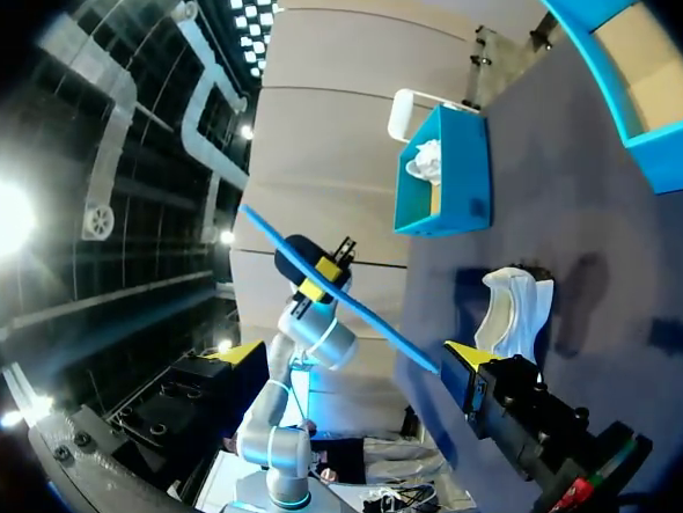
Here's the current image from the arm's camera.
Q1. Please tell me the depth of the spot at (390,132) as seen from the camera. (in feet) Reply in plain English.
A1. In camera coordinates, the spot at (390,132) has a depth of 6 ft.

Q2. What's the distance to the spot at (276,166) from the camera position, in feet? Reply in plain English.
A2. The spot at (276,166) is at a depth of 6 ft.

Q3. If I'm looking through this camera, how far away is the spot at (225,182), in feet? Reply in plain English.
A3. The estimated depth of the spot at (225,182) from the camera is 18 ft.

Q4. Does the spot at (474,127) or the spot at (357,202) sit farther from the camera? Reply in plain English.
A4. Comparing the spot at (357,202) and the spot at (474,127), the more distant object is the spot at (357,202).

